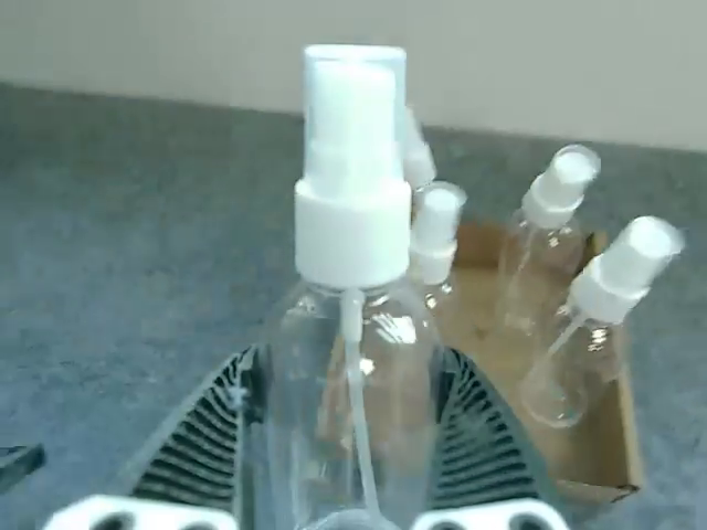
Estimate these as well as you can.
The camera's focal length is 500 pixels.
(1) Looking at this photo, is the surface at (421, 332) or the surface at (556, 343) farther from where the picture was taken?
Solution: the surface at (556, 343)
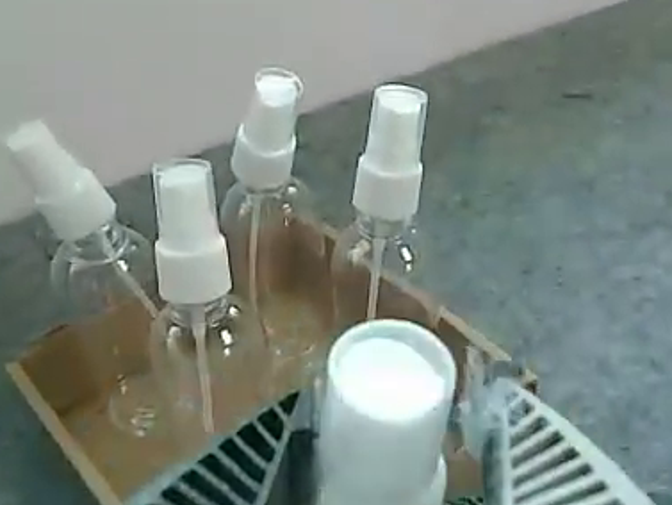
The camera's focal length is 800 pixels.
(2) Looking at this photo, is the surface at (129, 427) or the surface at (268, 40) farther from where the picture was taken?
Solution: the surface at (268, 40)
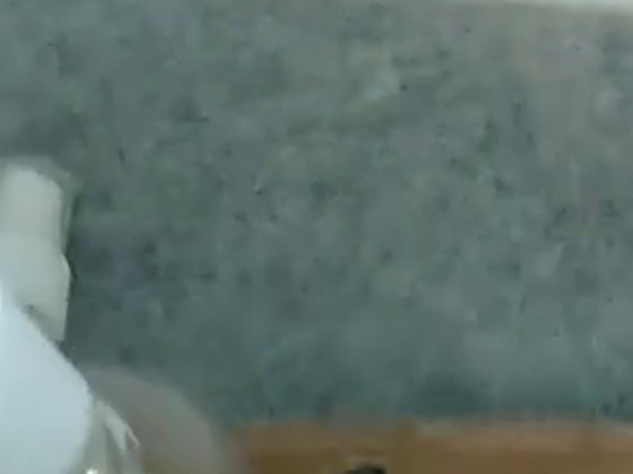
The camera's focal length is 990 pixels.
(3) Looking at this photo, is the surface at (250, 106) or the surface at (267, 375) farther from where the picture was taken?
Solution: the surface at (250, 106)
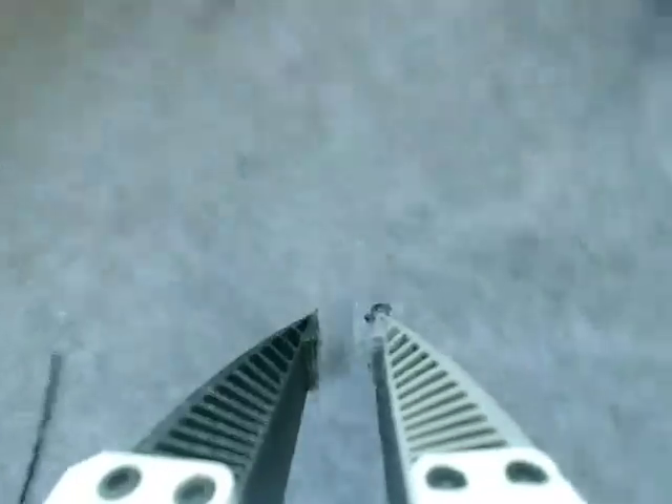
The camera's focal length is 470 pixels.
(4) Looking at this photo, is the surface at (660, 34) or the surface at (257, 282) farther from where the picture was taken?
Solution: the surface at (257, 282)
